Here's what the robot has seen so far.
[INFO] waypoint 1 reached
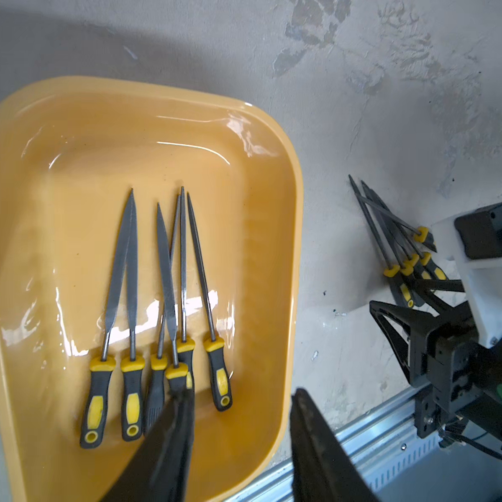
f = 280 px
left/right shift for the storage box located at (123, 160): 82 mm left
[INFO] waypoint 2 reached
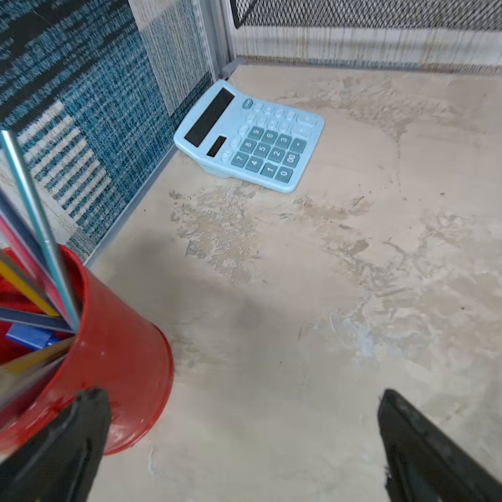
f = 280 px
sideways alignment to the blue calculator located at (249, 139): 6 mm right
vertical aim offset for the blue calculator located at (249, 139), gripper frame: 43 mm up
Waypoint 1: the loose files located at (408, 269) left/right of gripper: right
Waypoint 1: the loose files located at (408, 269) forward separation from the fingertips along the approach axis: 211 mm
